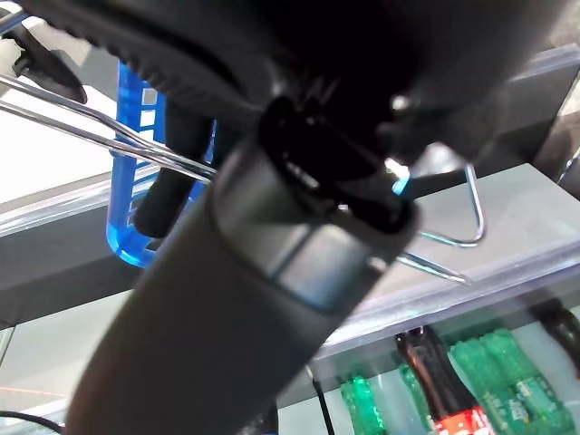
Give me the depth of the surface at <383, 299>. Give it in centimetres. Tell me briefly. Estimated at 37.5 centimetres.
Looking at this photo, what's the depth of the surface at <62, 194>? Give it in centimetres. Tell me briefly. The camera is 64.9 centimetres from the surface at <62, 194>.
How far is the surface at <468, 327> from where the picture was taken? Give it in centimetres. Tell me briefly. It's about 44.2 centimetres away.
